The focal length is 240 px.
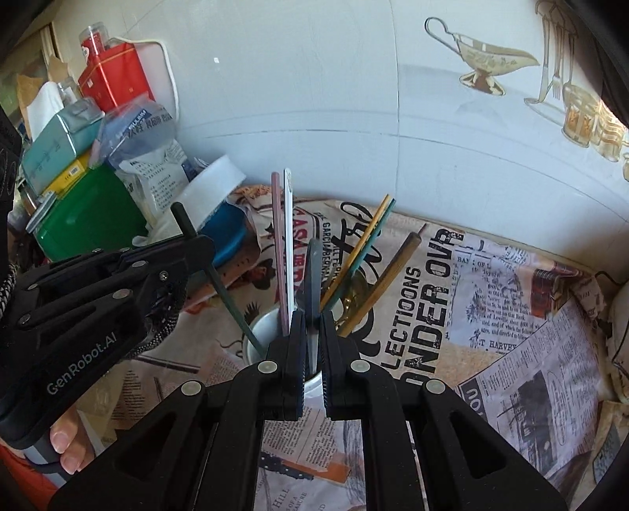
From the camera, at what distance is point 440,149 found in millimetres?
242

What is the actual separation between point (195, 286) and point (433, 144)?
391 mm

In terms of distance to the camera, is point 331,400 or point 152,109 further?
point 152,109

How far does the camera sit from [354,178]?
1.096 feet

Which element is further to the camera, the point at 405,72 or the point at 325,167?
the point at 325,167

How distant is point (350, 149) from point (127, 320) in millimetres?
312

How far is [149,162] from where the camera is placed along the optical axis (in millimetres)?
262

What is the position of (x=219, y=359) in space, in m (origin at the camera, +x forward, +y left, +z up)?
(0.297, 0.120, -0.137)

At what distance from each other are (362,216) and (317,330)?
0.250m

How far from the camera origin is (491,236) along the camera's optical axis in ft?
0.934

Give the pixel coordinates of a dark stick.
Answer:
(228, 299)

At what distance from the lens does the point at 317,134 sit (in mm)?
298

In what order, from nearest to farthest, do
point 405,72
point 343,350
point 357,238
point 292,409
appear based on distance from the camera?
1. point 292,409
2. point 343,350
3. point 405,72
4. point 357,238

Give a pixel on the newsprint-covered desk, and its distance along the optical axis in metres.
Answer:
(511, 315), 0.250 metres

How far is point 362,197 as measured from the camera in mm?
355

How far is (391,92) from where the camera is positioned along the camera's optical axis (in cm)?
21.3

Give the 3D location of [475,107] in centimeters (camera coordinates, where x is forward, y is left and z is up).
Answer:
(17.8, -18.3, 16.7)

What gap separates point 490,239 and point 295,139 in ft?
1.031

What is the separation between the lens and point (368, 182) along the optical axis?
1.076 feet

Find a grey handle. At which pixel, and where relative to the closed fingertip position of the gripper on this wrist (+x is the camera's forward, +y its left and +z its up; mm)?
(313, 275), offset (-2, -2, 28)
